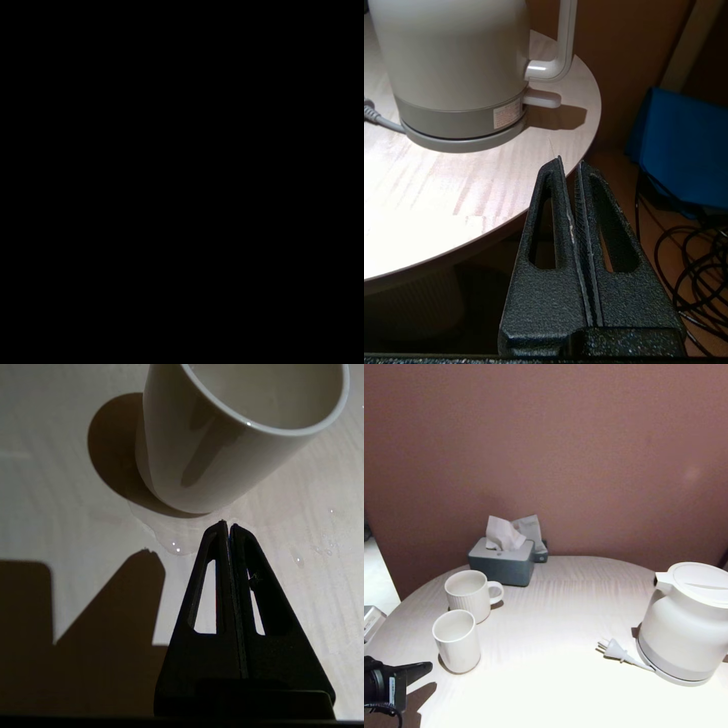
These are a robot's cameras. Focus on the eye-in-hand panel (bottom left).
<question>Is the cup at (229, 430) more in the foreground than point (248, 614)? Return JSON.</question>
<answer>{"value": false}</answer>
<question>what is distance of point (345, 645) to the camera
In cm, please. Round it. Return JSON.</question>
<answer>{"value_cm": 22}</answer>
<question>distance from camera to point (321, 444) in cm? Round it. Return JSON.</question>
<answer>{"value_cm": 26}</answer>
